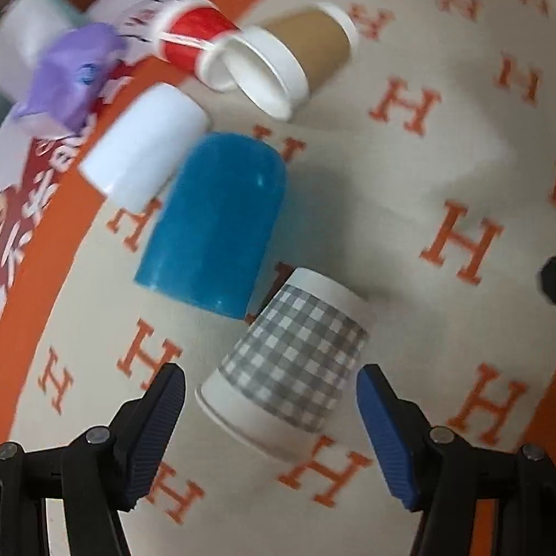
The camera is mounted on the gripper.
Input: Compute the real length of the grey-and-white checked paper cup at (273, 392). Roughly is fine.
Output: 9 cm
Input: Grasp planning: width of the grey-and-white checked paper cup at (273, 392)? Roughly is fine.
Output: 6 cm
Input: Is the red patterned paper cup at (188, 34) or the grey-and-white checked paper cup at (273, 392) the nearer one?
Output: the grey-and-white checked paper cup
Input: Is the translucent blue plastic cup at (206, 249) or is the purple tissue pack the farther one from the camera?
Output: the purple tissue pack
Input: Width across the translucent blue plastic cup at (206, 249), please. Roughly is fine.
Output: 7 cm
